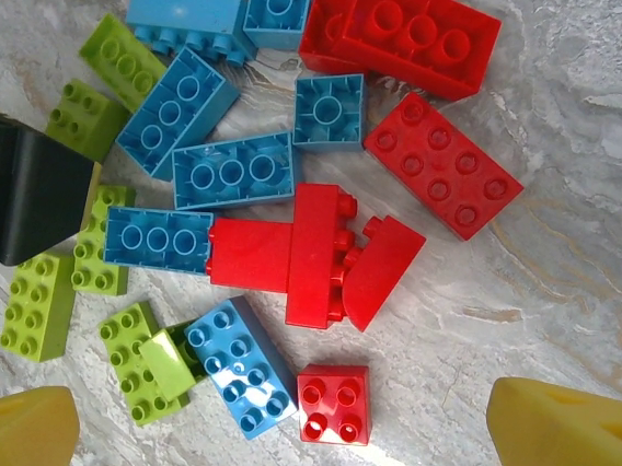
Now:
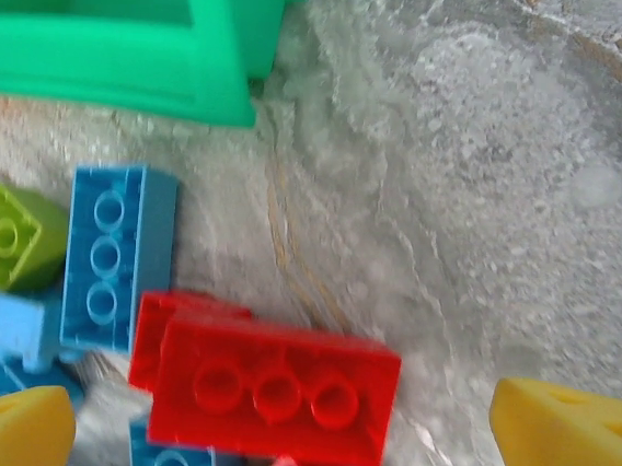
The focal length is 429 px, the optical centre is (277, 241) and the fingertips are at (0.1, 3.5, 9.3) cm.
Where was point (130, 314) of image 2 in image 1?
[305, 5]
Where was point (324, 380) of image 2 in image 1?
[451, 28]
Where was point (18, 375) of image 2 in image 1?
[202, 58]
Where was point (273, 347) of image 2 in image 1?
out of view
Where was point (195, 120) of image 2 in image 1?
out of view
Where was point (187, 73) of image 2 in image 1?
out of view
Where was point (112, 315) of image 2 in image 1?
[287, 10]
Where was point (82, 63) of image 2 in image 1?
out of view
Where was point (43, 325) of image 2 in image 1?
[238, 9]
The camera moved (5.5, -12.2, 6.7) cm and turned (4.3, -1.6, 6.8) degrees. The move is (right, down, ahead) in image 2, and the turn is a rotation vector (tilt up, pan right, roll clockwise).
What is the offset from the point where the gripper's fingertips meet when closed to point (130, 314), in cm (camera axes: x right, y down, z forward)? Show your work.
Same point in image 1: (305, 5)
Lens distortion: small
Corrected for the turn = (305, 5) rotated by (-4.3, 1.6, -6.8) degrees = (290, 43)
Parallax in y = 43 - 314 = -271 px
Pixels from centre = 43 - 241 = -198 px
Depth = (focal length * move down - pixels from centre * move ahead) / parallax = (429 * (-12.2) - (-198) * 6.7) / (-271) = (-5233.8 - (-1326.6)) / (-271) = -3907.2 / (-271) = 14.4 cm
Right of the camera = (x - centre x) * depth / focal length = (130 - 277) * 14.4 / 429 = -4.9 cm
Down from the camera = (y - centre y) * depth / focal length = (314 - 241) * 14.4 / 429 = 2.5 cm
Offset = (right, down, depth) - fingertips = (-4.9, 2.5, 14.4) - (0.1, 3.5, 9.3) = (-5.0, -1.0, 5.1) cm
Between the fingers? no
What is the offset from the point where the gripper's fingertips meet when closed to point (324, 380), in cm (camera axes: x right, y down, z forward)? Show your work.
Same point in image 1: (451, 28)
Lens distortion: small
Corrected for the turn = (451, 28) rotated by (-4.3, 1.6, -6.8) degrees = (435, 46)
Parallax in y = 46 - 380 = -334 px
Pixels from centre = 46 - 241 = -195 px
Depth = (focal length * move down - pixels from centre * move ahead) / parallax = (429 * (-12.2) - (-195) * 6.7) / (-334) = (-5233.8 - (-1306.5)) / (-334) = -3927.3 / (-334) = 11.8 cm
Right of the camera = (x - centre x) * depth / focal length = (324 - 277) * 11.8 / 429 = 1.3 cm
Down from the camera = (y - centre y) * depth / focal length = (380 - 241) * 11.8 / 429 = 3.8 cm
Offset = (right, down, depth) - fingertips = (1.3, 3.8, 11.8) - (0.1, 3.5, 9.3) = (1.2, 0.3, 2.5) cm
Between the fingers? no
